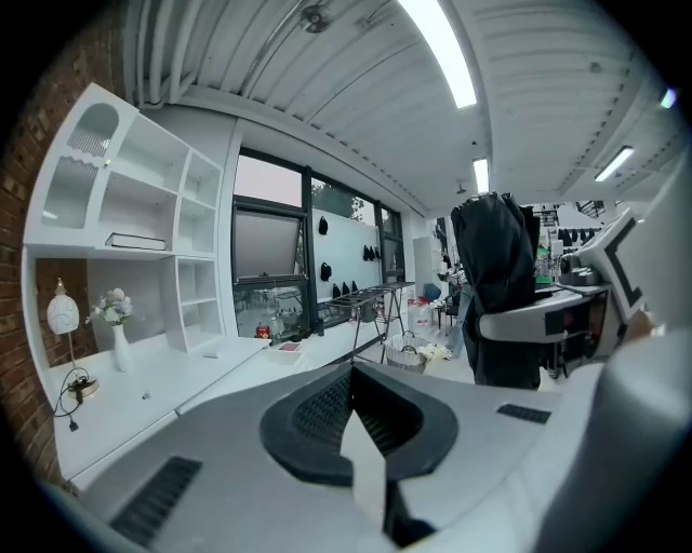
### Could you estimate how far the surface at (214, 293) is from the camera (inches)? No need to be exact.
34

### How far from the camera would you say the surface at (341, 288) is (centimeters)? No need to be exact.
242

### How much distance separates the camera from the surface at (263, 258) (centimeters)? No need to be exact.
164

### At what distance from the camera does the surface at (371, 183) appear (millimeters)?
2540

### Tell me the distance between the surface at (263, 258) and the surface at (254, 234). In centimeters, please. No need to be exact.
27

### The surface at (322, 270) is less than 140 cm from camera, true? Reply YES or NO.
NO

